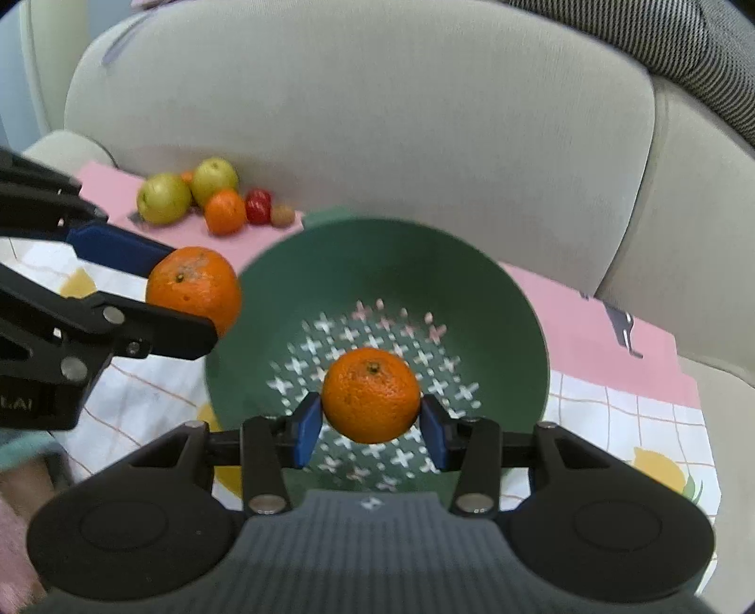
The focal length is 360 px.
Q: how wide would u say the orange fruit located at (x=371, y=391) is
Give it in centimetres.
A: 3.8 centimetres
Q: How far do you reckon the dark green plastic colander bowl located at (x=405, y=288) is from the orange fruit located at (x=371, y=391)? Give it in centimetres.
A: They're about 16.2 centimetres apart.
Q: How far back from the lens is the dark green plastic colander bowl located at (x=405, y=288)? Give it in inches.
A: The depth is 11.1 inches.
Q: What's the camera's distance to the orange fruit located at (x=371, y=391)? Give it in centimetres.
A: That's 13.0 centimetres.
